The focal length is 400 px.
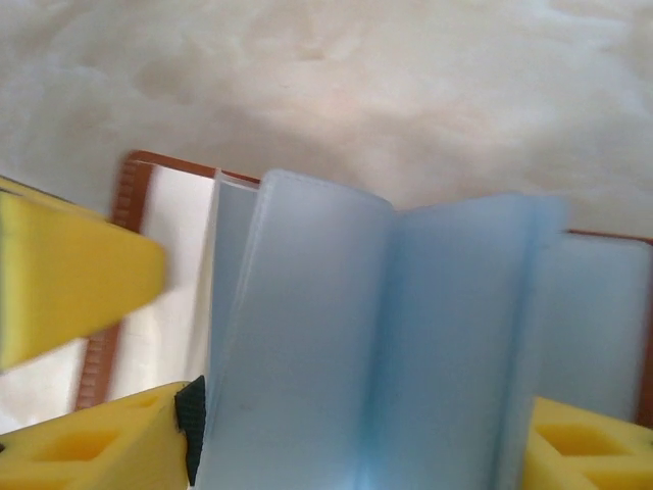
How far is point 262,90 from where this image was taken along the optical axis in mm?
152

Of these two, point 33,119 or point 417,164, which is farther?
point 33,119

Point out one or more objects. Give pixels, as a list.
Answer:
- sleeves (388, 338)

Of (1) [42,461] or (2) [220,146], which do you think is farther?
(2) [220,146]

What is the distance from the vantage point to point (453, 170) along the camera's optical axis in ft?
0.419

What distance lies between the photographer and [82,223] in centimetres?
8.7

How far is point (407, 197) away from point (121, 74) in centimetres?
13.9

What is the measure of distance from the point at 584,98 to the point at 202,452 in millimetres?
141

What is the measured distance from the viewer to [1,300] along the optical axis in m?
0.075

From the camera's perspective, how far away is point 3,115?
19.7 cm

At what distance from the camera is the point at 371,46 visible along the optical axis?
140 millimetres

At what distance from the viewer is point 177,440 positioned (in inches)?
3.12

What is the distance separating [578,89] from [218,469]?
0.142 metres

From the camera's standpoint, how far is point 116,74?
17.6 cm

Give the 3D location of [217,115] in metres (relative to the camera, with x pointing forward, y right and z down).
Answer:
(0.157, -0.043, -0.052)

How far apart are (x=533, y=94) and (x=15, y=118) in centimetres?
22.7

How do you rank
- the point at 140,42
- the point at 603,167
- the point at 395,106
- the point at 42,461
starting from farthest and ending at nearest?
1. the point at 140,42
2. the point at 395,106
3. the point at 603,167
4. the point at 42,461

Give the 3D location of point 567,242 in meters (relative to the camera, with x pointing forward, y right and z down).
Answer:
(0.112, 0.068, -0.002)
